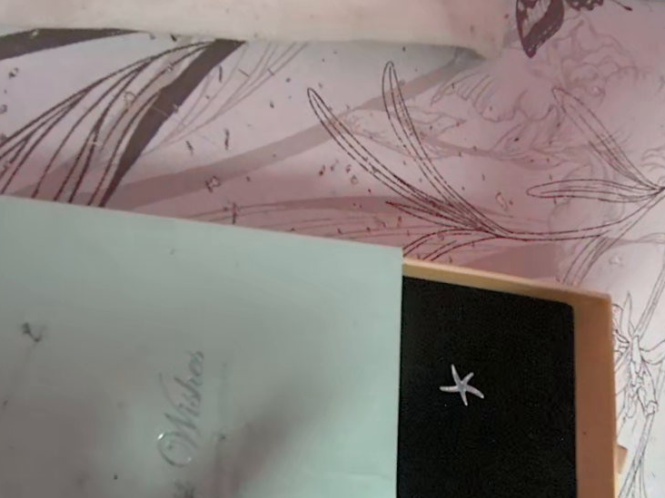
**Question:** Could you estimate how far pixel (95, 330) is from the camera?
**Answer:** Depth: 122mm.

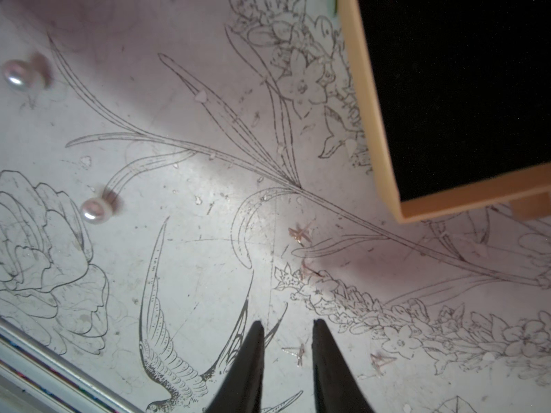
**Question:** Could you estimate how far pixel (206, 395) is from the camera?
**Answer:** Depth: 171mm.

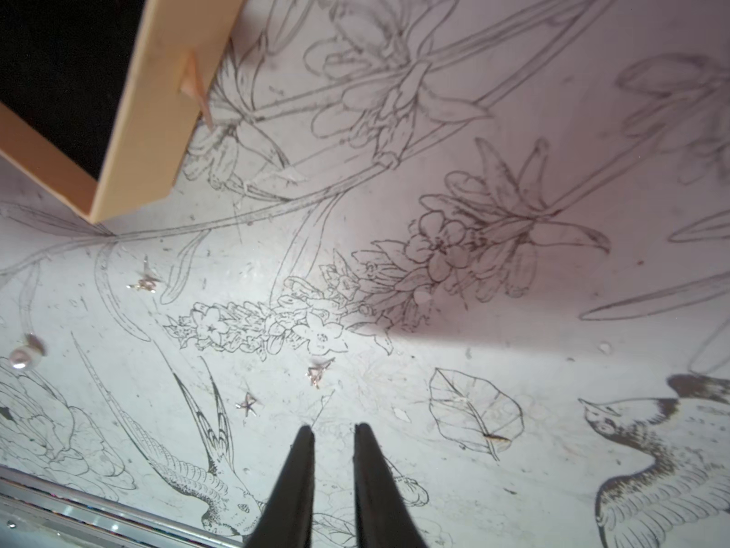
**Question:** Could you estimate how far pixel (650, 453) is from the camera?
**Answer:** Depth: 125mm.

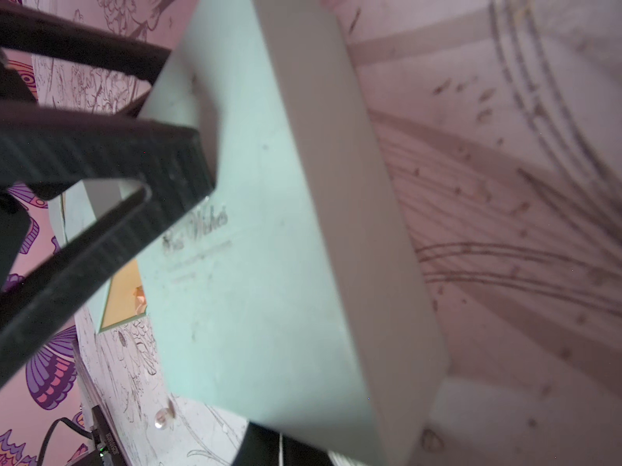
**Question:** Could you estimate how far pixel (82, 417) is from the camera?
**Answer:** Depth: 585mm.

